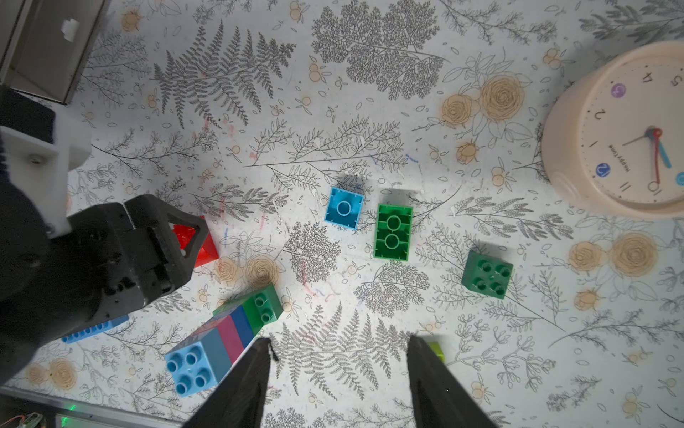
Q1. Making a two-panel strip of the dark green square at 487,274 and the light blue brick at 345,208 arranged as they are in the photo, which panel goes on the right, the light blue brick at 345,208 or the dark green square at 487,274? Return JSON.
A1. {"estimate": "the dark green square"}

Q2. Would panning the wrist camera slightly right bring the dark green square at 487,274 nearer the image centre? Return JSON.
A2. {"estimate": "yes"}

